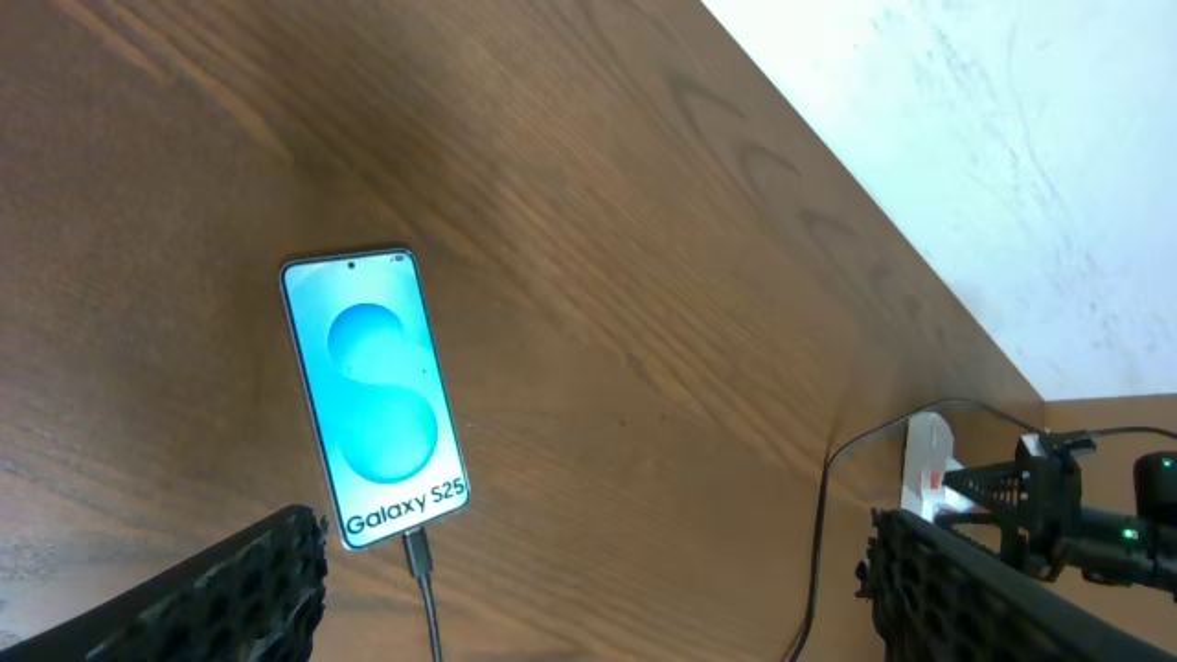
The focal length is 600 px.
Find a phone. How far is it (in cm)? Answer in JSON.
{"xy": [354, 295], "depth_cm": 30.6}
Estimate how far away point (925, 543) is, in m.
0.08
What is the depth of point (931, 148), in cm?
60.8
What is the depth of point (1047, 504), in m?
0.51
